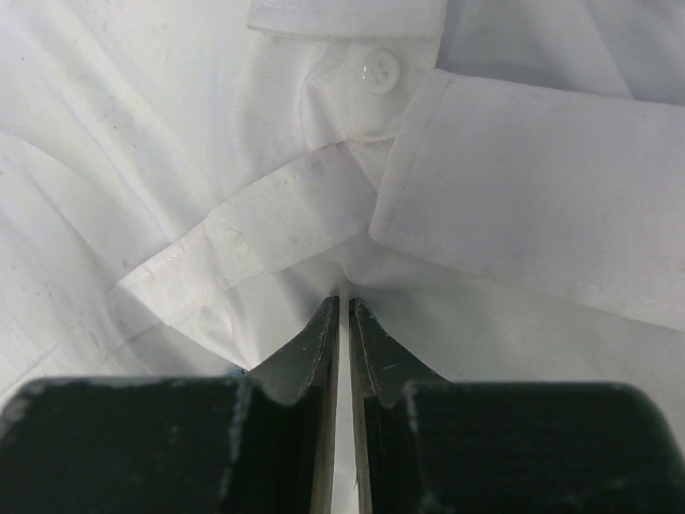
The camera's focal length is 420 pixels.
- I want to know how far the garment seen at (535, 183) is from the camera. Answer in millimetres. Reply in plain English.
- The distance between the camera and the garment seen at (535, 183) comes out to 100 millimetres.
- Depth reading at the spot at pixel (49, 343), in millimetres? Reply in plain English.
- Looking through the camera, the spot at pixel (49, 343) is about 292 millimetres away.
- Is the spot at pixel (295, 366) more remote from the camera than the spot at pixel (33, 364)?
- No.
